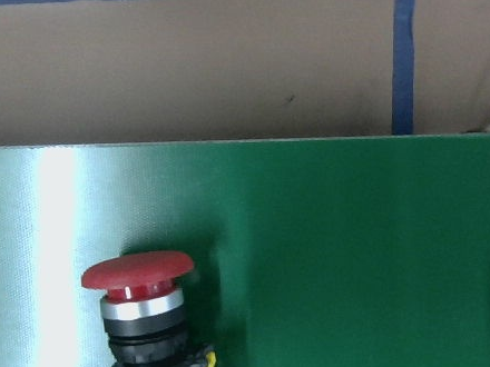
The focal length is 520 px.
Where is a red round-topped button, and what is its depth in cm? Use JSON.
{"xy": [136, 276], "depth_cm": 17.5}
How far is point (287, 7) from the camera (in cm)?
25.4
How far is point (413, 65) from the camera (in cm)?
25.2
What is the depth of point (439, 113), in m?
0.25
